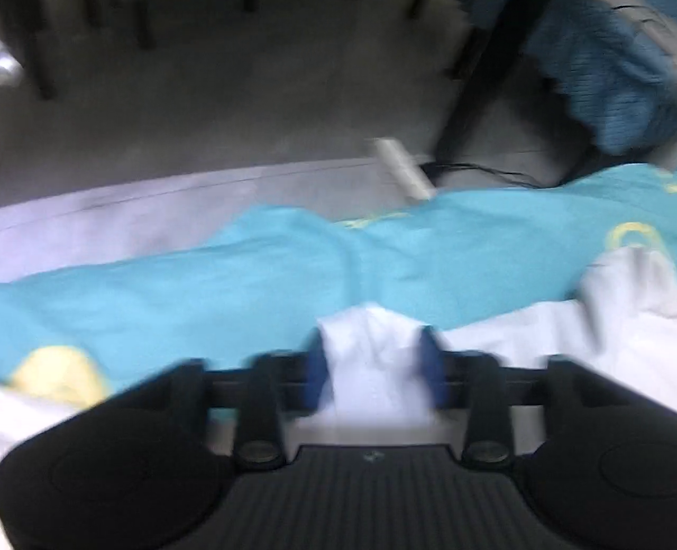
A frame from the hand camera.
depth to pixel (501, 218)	9.3 inches
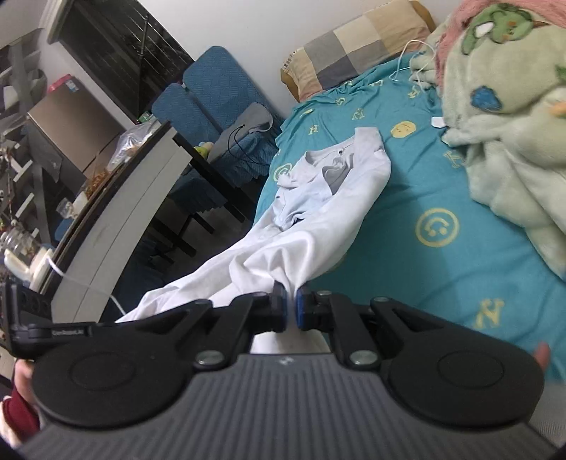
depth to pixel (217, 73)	54.5 inches
